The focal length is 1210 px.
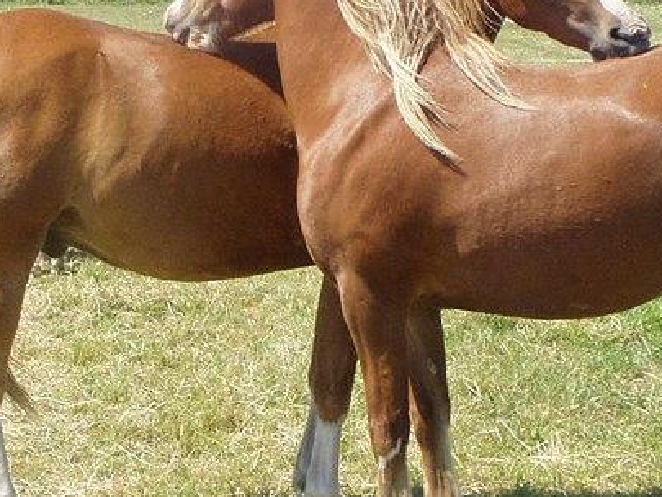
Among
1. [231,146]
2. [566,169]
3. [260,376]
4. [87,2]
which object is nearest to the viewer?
[566,169]

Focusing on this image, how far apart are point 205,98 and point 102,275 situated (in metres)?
3.30

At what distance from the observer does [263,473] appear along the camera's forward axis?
4.81m

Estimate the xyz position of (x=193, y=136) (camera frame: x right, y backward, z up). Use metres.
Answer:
(-0.46, -4.08, 0.38)

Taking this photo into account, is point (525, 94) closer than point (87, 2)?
Yes

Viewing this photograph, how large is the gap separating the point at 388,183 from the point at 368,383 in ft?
2.09

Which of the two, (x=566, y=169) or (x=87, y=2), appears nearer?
(x=566, y=169)

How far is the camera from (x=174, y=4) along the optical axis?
4.27 metres

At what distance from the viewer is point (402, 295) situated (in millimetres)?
3694

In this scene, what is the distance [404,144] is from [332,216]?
0.31m

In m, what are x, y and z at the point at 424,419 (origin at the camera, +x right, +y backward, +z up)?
(0.31, -4.02, -0.56)

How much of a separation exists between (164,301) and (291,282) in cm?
90

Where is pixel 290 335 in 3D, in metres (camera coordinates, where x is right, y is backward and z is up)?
(-0.21, -6.29, -0.45)

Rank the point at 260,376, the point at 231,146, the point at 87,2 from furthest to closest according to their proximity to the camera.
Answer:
the point at 87,2 → the point at 260,376 → the point at 231,146

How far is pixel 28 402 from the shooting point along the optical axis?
182 inches

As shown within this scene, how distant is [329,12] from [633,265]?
1.30 m

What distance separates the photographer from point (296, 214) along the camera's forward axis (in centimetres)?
424

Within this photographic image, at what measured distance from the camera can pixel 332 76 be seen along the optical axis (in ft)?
12.7

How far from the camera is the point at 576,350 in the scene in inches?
229

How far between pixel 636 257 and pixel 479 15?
1066 millimetres

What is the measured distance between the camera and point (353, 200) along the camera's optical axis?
3631mm

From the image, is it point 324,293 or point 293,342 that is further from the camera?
point 293,342

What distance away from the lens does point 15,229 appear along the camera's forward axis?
4.06 metres
